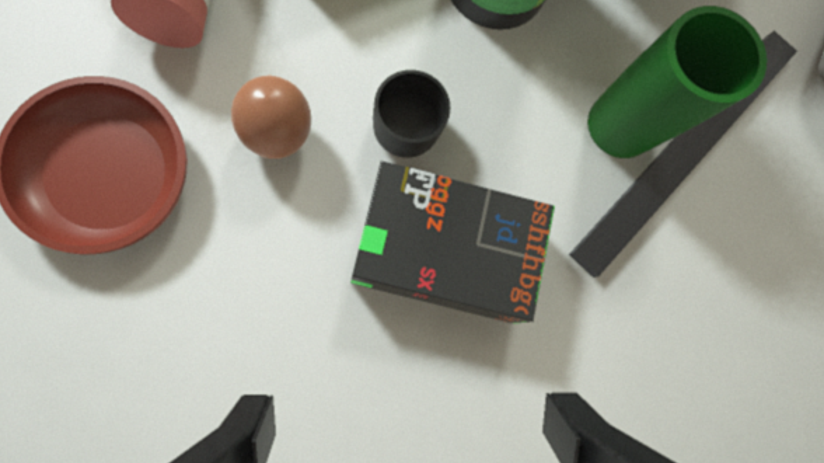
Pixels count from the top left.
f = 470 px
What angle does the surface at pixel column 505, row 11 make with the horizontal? around 89 deg
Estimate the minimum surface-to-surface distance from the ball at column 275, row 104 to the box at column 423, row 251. around 4.2 cm
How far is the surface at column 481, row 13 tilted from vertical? around 0 deg
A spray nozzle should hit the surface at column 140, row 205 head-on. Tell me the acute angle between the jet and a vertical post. around 2 deg
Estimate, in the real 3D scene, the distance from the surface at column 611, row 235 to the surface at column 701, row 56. around 10.1 cm
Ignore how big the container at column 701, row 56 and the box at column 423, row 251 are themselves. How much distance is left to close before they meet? around 6.3 cm
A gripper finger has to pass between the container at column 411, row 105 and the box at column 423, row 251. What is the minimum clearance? around 1.6 cm
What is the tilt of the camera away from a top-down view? around 16 deg
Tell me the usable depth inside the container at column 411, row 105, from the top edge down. around 2.1 cm
